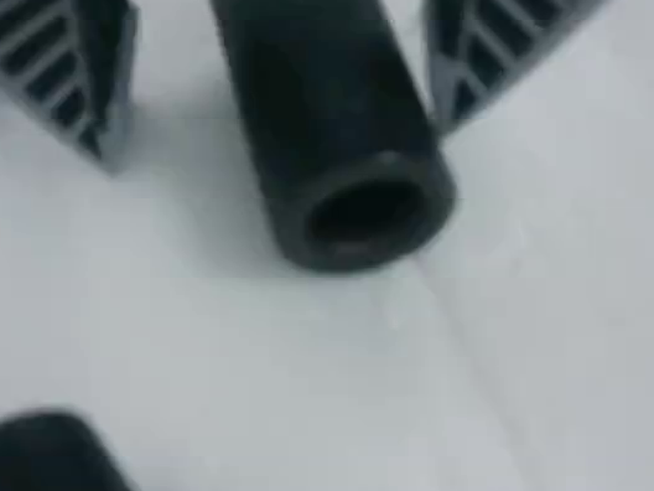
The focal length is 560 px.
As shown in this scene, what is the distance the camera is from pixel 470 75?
84 mm

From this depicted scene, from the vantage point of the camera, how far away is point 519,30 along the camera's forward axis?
0.245ft

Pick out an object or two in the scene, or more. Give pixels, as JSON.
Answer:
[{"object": "black sleeve", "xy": [333, 150]}]

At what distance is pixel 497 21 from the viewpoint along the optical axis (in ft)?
0.248

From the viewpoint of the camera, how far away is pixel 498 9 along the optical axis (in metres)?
0.074
